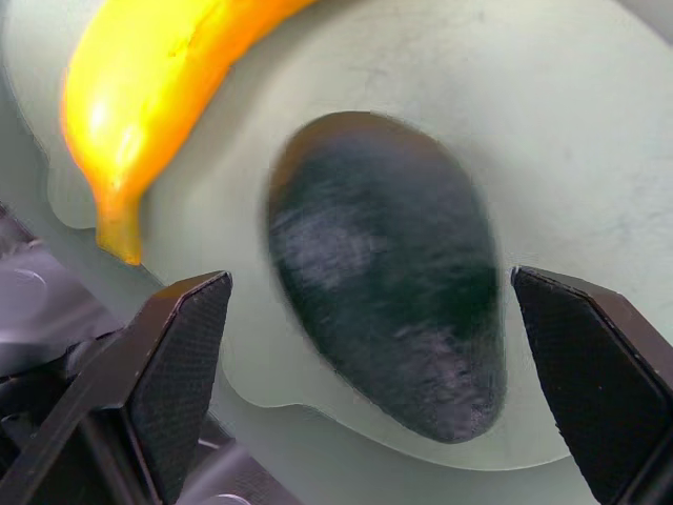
avocado in view = 1.
